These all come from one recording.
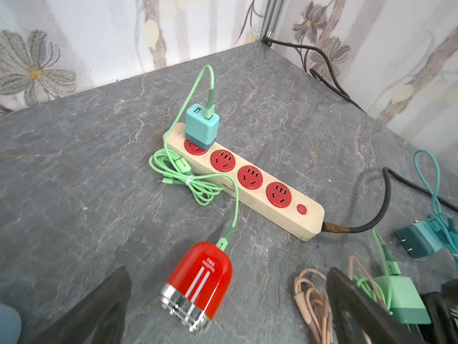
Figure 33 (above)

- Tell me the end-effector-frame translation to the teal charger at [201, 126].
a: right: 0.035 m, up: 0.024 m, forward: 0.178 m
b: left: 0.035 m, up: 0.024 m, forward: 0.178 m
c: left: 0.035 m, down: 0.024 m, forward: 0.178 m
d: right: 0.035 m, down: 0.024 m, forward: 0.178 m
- b
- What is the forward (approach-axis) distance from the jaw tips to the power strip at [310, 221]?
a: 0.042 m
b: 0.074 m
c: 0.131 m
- c
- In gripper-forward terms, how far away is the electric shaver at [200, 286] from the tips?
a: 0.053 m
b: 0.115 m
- a
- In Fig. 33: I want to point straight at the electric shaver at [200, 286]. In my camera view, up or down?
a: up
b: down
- b
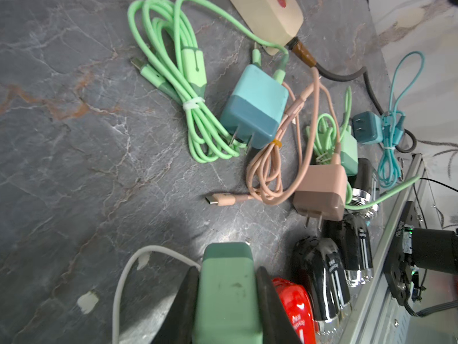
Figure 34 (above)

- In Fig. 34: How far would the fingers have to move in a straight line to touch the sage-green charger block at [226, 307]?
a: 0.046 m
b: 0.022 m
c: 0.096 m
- b
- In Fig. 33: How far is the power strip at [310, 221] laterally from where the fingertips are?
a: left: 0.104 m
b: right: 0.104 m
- b
